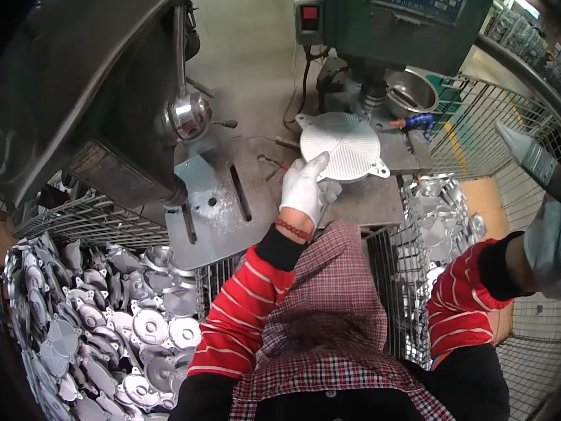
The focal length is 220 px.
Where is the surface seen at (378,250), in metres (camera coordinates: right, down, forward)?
(0.459, 0.193, 0.930)

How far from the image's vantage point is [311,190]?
30.8 centimetres

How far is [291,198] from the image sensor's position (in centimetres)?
30.5

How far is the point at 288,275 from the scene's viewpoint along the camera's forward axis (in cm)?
31.9

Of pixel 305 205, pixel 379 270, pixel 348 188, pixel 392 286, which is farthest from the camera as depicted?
pixel 379 270

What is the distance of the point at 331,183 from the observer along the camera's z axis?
0.330 meters

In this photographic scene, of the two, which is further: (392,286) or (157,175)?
(392,286)

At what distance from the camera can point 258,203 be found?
44.1 cm

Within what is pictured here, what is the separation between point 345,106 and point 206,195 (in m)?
0.357

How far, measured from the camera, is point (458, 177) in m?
0.976

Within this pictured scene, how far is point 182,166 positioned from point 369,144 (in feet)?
1.426

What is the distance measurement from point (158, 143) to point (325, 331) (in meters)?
0.472

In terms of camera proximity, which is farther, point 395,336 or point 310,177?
point 395,336

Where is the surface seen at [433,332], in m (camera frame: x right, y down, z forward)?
(0.223, 0.185, 0.222)

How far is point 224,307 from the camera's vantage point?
0.300 m

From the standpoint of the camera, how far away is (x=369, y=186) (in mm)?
695

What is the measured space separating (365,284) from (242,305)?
346 mm

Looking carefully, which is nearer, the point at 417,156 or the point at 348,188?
the point at 417,156

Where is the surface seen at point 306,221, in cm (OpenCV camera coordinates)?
(3.7, 1.5, 31.0)

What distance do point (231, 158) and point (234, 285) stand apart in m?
0.296

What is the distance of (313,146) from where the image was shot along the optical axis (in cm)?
35.2

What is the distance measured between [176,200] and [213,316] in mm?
207

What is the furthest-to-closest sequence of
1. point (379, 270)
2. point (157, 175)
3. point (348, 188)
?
point (379, 270)
point (348, 188)
point (157, 175)
